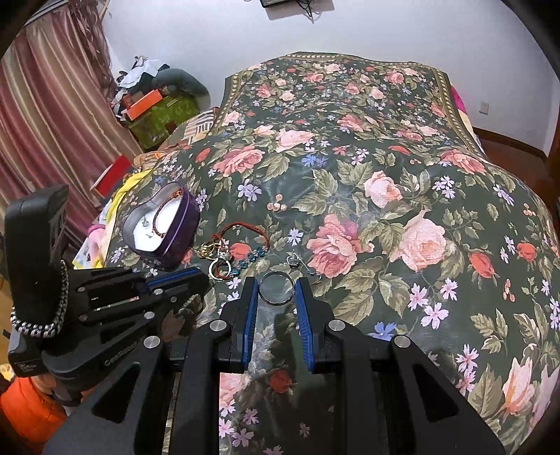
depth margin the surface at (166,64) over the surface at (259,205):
97.5 cm
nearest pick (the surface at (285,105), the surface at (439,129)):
the surface at (439,129)
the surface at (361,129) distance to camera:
31.1 cm
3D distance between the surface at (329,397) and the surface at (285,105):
62.1 cm
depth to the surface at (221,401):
11.9 cm
